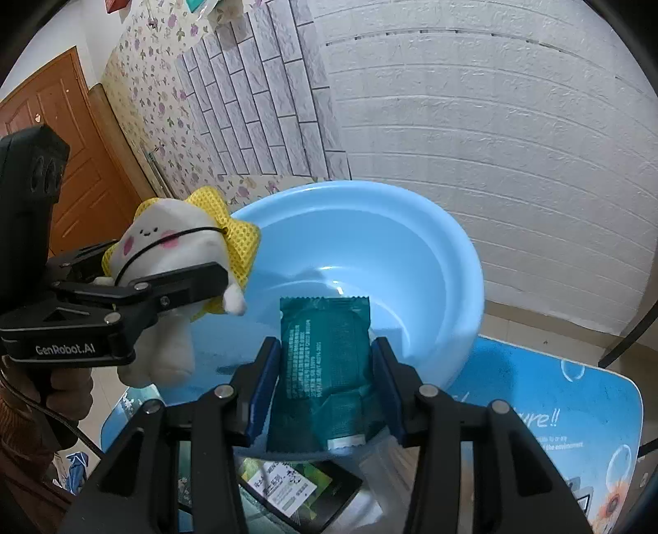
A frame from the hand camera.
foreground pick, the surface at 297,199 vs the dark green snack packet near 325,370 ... the dark green snack packet near 325,370
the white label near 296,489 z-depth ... 12.1 centimeters
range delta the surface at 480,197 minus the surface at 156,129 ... -42.8 centimeters
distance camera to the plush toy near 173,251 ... 11.0 centimeters
